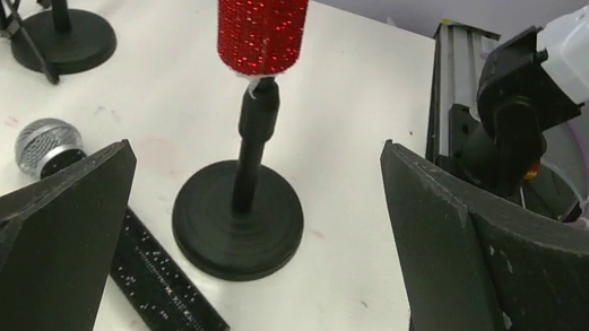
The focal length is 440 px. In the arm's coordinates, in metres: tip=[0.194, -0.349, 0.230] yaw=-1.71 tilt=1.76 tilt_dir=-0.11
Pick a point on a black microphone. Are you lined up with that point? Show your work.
Black microphone: pixel (180, 318)
Going straight down, the gripper lands: below the picture
Gap right in the picture ~ -0.028 m
Gap up in the picture ~ 0.023 m
Picture right, in the arm's axes = (cos(yaw), sin(yaw)) = (cos(-1.71), sin(-1.71)) = (-0.139, -0.990)
Picture up, in the arm's axes = (-sin(yaw), cos(yaw)) = (0.990, -0.139)
Move = gap right * picture right + gap up * picture up = -0.028 * (-0.139, -0.990) + 0.023 * (0.990, -0.139) = (0.027, 0.025) m
Target = tip + move = (0.194, -0.349) + (0.027, 0.025) = (0.221, -0.324) m
Distance to move = sqrt(0.027**2 + 0.025**2) = 0.037 m
Lined up (within 0.02 m)? 0.037 >= 0.02, so no
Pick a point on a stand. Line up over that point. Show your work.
Stand: pixel (239, 212)
Going straight down, the gripper lands: below the picture
Gap right in the picture ~ 0.005 m
Gap up in the picture ~ 0.118 m
Picture right, in the arm's axes = (cos(yaw), sin(yaw)) = (cos(-1.71), sin(-1.71)) = (-0.139, -0.990)
Picture up, in the arm's axes = (-sin(yaw), cos(yaw)) = (0.990, -0.139)
Move = gap right * picture right + gap up * picture up = 0.005 * (-0.139, -0.990) + 0.118 * (0.990, -0.139) = (0.116, -0.021) m
Target = tip + move = (0.194, -0.349) + (0.116, -0.021) = (0.310, -0.370) m
Distance to move = sqrt(0.116**2 + (-0.021)**2) = 0.118 m
Lined up already (within 0.02 m)? 0.118 >= 0.02, so no
